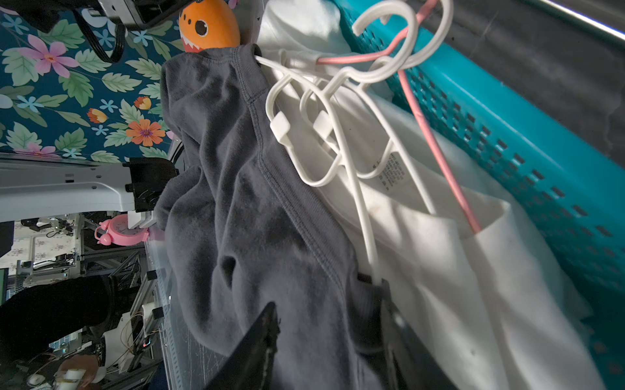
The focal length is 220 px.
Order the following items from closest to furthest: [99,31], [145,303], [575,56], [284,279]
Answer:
[284,279]
[575,56]
[99,31]
[145,303]

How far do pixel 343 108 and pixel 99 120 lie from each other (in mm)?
733

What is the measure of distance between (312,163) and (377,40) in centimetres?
9.5

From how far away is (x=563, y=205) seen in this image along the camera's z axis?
11.1 cm

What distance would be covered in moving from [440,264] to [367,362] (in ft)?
0.17

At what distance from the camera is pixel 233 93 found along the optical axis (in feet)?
0.64

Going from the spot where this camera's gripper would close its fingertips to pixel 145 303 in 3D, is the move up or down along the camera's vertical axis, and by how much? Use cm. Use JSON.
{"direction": "down", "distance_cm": 32.9}

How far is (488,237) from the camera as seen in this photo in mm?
104

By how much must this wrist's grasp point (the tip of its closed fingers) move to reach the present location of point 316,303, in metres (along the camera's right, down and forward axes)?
(-0.004, 0.008, 0.026)

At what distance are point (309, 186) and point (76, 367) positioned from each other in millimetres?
1003

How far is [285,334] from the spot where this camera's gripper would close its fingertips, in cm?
4.7

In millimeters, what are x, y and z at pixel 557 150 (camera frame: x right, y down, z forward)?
(104, -16, 97)

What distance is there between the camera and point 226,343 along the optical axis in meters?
0.17

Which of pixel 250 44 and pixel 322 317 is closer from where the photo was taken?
pixel 322 317

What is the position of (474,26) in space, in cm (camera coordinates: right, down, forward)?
(13.9, -14.1, 20.2)

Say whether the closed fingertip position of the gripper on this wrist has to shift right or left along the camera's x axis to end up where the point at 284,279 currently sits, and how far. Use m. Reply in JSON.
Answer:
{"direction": "left", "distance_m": 0.024}

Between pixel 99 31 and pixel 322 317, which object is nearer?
pixel 322 317

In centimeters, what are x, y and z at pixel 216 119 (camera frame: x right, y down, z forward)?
(-9.3, -5.9, 19.4)

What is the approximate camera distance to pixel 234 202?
16.2 centimetres

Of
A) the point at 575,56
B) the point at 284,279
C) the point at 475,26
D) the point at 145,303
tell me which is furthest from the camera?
the point at 145,303

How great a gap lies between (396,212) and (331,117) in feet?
0.20

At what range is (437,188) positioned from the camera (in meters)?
0.12

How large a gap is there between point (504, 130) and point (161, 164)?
497 mm

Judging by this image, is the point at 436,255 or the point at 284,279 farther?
the point at 284,279

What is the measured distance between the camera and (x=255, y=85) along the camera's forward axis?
0.595ft

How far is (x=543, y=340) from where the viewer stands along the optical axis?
3.73 inches

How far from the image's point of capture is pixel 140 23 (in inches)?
6.16
